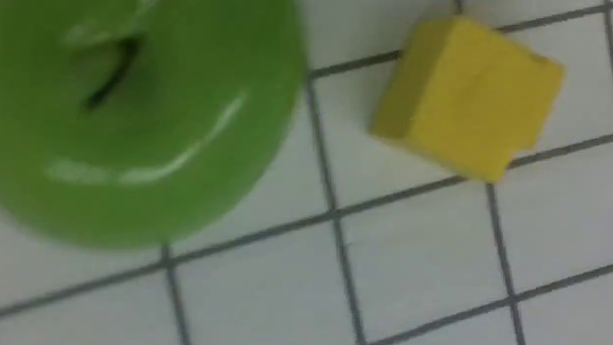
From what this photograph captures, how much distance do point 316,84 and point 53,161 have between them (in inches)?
3.73

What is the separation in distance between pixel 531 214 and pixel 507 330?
0.115ft

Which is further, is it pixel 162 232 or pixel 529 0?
pixel 529 0

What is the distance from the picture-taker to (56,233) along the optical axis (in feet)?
0.610

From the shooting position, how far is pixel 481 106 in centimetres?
22.3

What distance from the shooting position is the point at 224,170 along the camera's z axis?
19.1cm

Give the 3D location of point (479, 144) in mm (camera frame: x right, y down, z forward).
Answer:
(44, -7, 224)

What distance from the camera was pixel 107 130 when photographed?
175 mm

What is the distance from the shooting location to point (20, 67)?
17.1 cm

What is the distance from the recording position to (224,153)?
0.187 m

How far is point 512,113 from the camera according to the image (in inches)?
8.85

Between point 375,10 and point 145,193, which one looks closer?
point 145,193

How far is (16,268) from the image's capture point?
23.9 centimetres

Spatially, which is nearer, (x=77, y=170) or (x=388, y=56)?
(x=77, y=170)

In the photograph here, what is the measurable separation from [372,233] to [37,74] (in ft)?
0.381

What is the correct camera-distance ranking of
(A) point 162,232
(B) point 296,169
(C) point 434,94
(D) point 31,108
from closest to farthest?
(D) point 31,108 < (A) point 162,232 < (C) point 434,94 < (B) point 296,169

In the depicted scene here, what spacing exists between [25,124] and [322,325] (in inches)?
4.52

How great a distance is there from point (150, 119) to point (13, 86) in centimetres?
2.6

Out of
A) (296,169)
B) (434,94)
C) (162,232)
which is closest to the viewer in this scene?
(162,232)

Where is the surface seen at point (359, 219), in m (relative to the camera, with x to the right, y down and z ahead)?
(0.015, 0.013, 0.255)

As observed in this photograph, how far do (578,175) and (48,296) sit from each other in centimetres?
15.6

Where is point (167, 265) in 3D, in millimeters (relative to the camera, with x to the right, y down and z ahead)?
(-38, 25, 246)

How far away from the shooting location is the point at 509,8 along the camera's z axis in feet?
0.852
